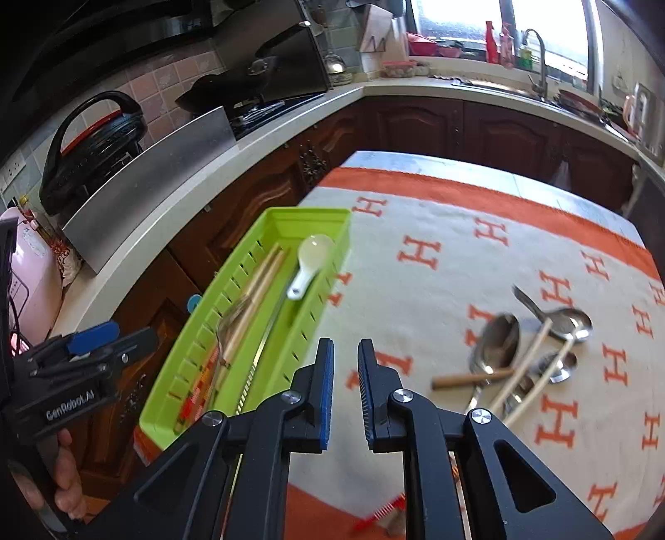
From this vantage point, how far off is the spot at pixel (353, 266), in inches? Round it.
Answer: It's 11 inches away.
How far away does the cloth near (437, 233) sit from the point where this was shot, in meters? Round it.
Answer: About 0.30 meters from the camera.
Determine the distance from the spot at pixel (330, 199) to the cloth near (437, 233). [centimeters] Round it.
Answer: I'd say 18 centimeters.
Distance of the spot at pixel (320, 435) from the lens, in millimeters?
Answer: Depth: 67 millimeters.
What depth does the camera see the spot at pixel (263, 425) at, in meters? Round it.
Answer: The camera is 0.06 meters from the spot at pixel (263, 425).
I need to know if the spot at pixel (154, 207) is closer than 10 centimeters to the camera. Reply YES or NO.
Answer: NO.
